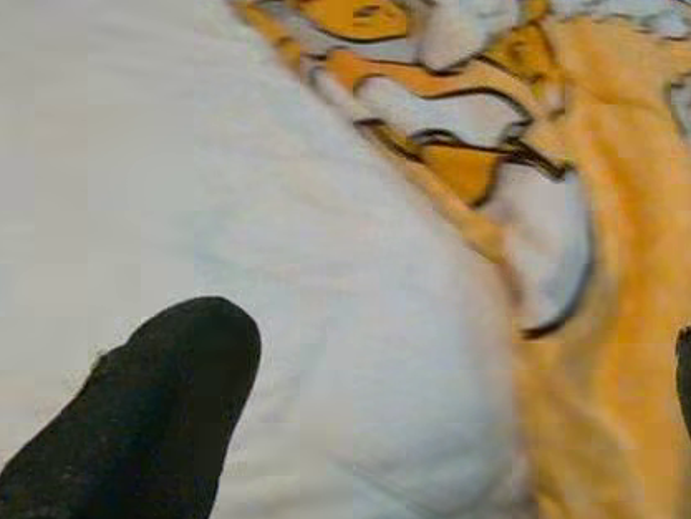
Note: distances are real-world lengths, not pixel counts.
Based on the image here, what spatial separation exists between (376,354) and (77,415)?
0.917 feet

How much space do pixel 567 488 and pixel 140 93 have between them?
0.39 m

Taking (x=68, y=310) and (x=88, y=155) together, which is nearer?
(x=68, y=310)

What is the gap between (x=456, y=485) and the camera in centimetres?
33.3

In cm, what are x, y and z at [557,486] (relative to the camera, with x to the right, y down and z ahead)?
(10.6, 11.4, 32.7)

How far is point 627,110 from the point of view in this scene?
0.44 metres

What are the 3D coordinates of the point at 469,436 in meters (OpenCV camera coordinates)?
(0.063, 0.090, 0.337)

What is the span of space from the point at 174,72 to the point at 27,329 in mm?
255

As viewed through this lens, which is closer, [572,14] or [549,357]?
[549,357]

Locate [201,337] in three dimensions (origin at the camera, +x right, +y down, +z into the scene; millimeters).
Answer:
(-18, 10, 90)

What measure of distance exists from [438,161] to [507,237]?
81mm

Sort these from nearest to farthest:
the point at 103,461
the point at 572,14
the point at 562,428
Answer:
the point at 103,461 < the point at 562,428 < the point at 572,14

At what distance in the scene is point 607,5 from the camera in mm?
571

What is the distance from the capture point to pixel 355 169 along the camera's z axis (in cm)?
44.5

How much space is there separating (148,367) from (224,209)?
1.122 ft

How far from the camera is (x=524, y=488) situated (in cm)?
34.8

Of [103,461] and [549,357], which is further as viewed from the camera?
[549,357]

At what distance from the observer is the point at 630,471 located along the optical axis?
32.2 centimetres

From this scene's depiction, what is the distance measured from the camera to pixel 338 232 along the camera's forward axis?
0.40 meters

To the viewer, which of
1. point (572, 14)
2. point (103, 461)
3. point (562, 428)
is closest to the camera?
point (103, 461)

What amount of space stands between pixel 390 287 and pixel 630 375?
136 millimetres

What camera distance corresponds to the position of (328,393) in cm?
33.2

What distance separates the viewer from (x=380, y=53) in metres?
0.55
